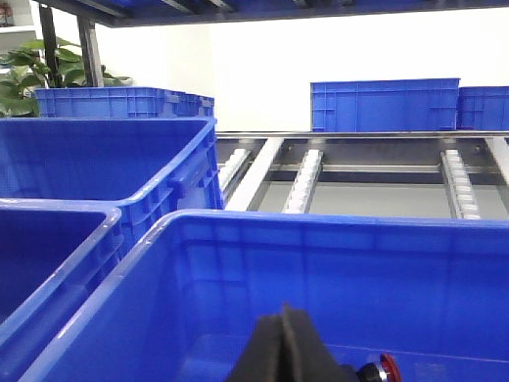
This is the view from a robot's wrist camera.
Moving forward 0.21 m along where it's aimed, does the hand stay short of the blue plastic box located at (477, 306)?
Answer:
yes
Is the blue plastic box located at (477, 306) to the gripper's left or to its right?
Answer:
right
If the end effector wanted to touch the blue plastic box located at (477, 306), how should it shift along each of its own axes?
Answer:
right: 0.188 m, then down: 0.165 m, then forward: 0.292 m
